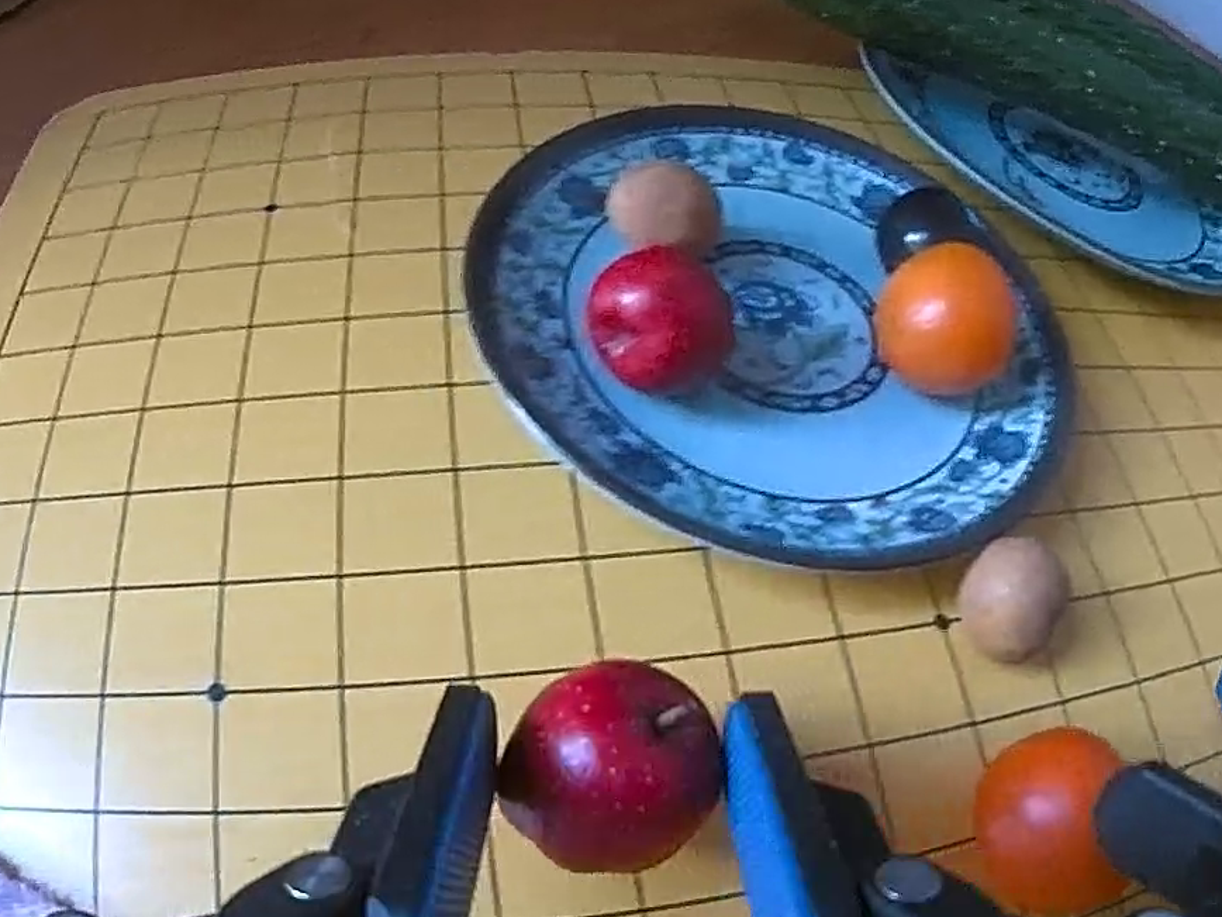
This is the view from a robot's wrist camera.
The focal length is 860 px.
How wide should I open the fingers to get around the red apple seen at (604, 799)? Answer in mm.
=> 31 millimeters
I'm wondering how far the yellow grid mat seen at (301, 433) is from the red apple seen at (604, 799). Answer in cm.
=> 10.5 centimeters
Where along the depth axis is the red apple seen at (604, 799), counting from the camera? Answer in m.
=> 0.110 meters
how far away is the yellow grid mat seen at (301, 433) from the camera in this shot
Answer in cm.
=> 17.4 centimeters
